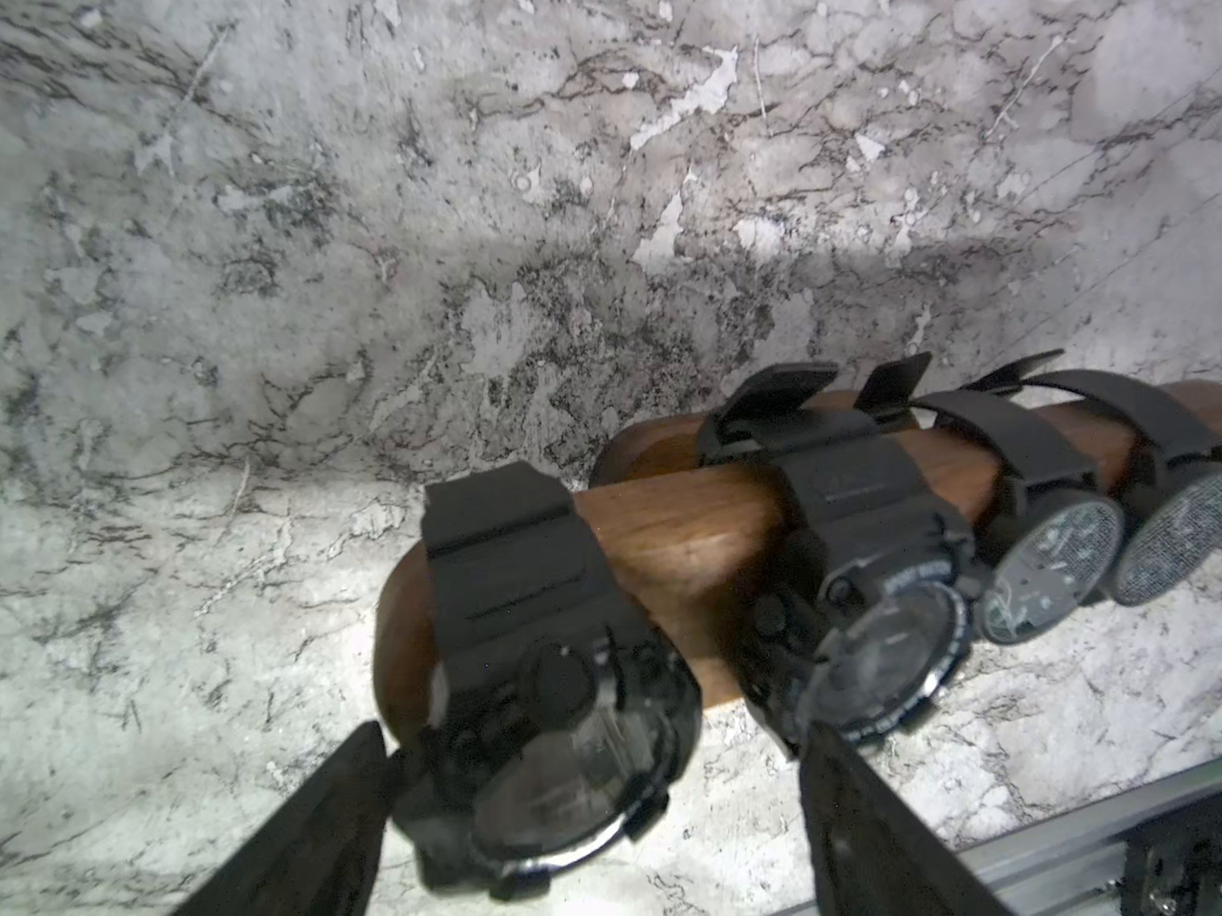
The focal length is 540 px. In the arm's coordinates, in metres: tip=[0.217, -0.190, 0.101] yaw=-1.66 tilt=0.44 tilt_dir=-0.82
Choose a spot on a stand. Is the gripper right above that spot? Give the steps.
Stand: at (681, 526)
Spot straight below the gripper: (583, 748)
Error right in the image ≈ 0.023 m
Error up in the image ≈ 0.032 m
Image right, in the arm's axes = (cos(yaw), sin(yaw)) = (cos(-1.66), sin(-1.66)) = (-0.089, -0.996)
Image up, in the arm's axes = (-sin(yaw), cos(yaw)) = (0.996, -0.089)
Move = error right × image right + error up × image up = 0.023 × (-0.089, -0.996) + 0.032 × (0.996, -0.089) = (0.030, -0.026) m
Target = tip + move = (0.217, -0.190) + (0.030, -0.026) = (0.247, -0.216) m
Distance to move = √(0.030² + (-0.026)²) = 0.040 m
Lined up (within 0.02 m)? 0.040 ≥ 0.02, so no
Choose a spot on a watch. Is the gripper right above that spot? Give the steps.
Watch: at (548, 727)
Spot straight below the gripper: (583, 748)
Error right in the image ≈ -0.009 m
Error up in the image ≈ 0.015 m
Image right, in the arm's axes = (cos(yaw), sin(yaw)) = (cos(-1.66), sin(-1.66)) = (-0.089, -0.996)
Image up, in the arm's axes = (-sin(yaw), cos(yaw)) = (0.996, -0.089)
Move = error right × image right + error up × image up = -0.009 × (-0.089, -0.996) + 0.015 × (0.996, -0.089) = (0.016, 0.008) m
Target = tip + move = (0.217, -0.190) + (0.016, 0.008) = (0.233, -0.182) m
Distance to move = √(0.016² + 0.008²) = 0.018 m
Lined up (within 0.02 m)? 0.018 < 0.02, so yes
